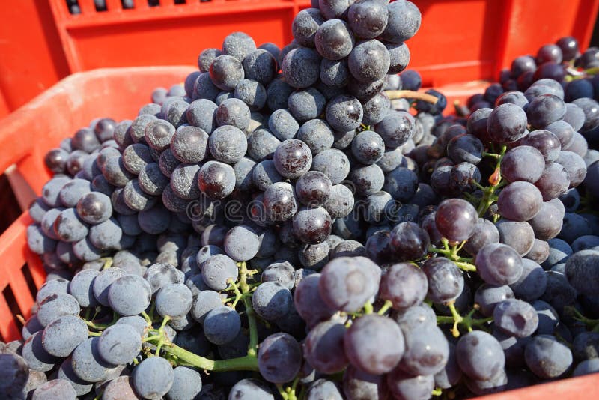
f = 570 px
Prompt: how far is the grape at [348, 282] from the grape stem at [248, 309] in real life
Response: I get 6.2 cm.

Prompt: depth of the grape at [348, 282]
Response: That's 15.9 cm.

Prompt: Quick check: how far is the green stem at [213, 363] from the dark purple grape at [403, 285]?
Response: approx 7.5 cm

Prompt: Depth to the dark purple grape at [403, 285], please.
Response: Approximately 16.9 cm.

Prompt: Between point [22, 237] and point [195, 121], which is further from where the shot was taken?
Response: That would be point [22, 237].

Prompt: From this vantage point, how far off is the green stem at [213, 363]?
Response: It's about 19.8 cm away.

